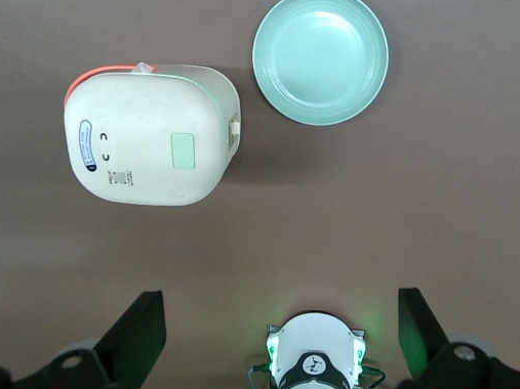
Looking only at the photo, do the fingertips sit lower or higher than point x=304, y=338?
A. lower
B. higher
B
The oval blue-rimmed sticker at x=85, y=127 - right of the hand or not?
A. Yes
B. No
B
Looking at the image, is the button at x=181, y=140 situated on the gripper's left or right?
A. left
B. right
A
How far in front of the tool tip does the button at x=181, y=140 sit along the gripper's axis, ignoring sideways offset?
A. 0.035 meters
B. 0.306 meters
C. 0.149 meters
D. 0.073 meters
B
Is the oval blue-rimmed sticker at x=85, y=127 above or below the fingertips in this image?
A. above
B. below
A
